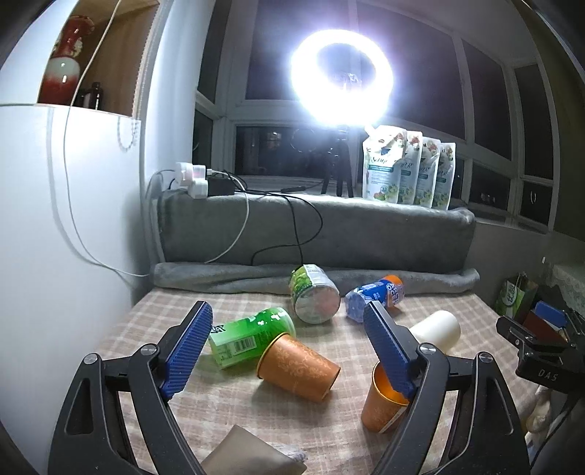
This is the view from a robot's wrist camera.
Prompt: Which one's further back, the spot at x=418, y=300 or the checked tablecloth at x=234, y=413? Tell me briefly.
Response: The spot at x=418, y=300 is more distant.

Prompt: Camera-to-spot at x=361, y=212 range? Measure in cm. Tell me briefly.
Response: It's roughly 46.9 centimeters from the lens.

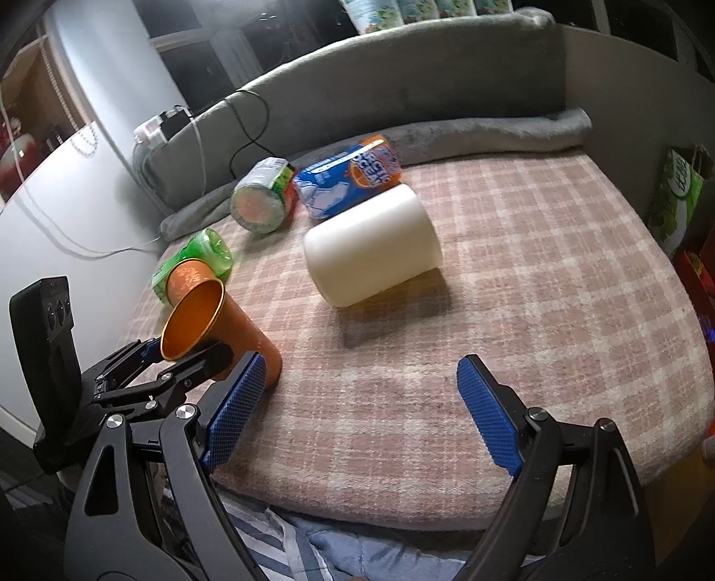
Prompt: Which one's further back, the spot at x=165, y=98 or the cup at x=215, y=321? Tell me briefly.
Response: The spot at x=165, y=98 is more distant.

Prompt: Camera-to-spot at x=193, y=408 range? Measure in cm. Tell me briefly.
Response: It's roughly 7.1 centimeters from the lens.

